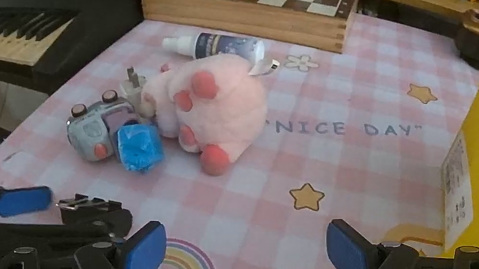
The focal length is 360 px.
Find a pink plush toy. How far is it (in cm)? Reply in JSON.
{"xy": [207, 102], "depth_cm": 25.1}
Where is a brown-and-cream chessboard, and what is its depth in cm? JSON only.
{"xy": [311, 13], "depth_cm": 39.6}
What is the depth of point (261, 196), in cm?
26.5
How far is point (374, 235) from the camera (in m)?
0.239
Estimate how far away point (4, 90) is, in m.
1.157
